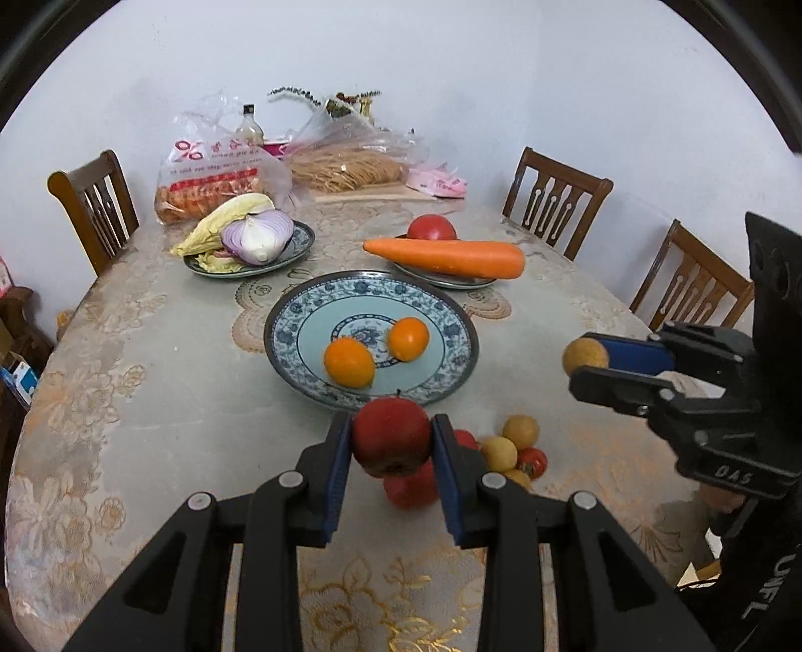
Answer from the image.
1. Compute the position of the carrot relative to the camera in metres. Axis convention: x right, y down, z forward.
0.063, -0.093, 0.319
